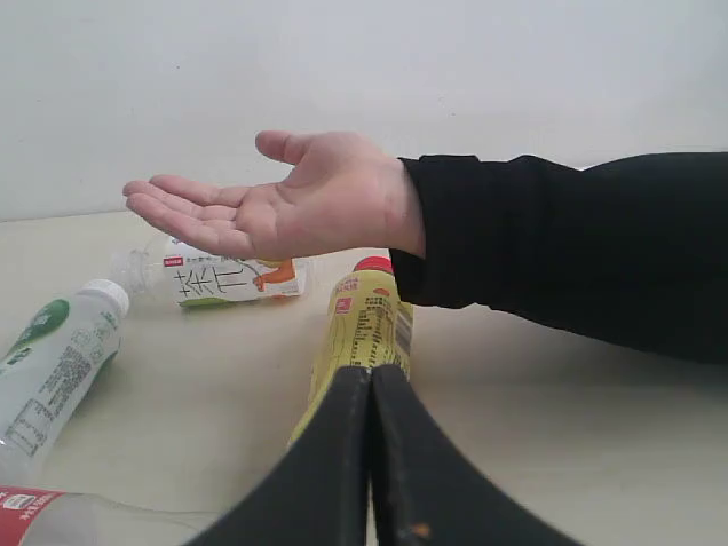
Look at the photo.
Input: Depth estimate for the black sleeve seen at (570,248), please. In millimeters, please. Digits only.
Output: 278
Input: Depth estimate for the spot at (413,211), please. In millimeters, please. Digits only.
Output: 280
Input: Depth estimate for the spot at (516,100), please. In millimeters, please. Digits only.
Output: 637
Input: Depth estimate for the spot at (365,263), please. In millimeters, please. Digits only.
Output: 443
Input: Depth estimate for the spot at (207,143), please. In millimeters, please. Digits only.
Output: 662
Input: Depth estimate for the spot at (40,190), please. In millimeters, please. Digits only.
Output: 694
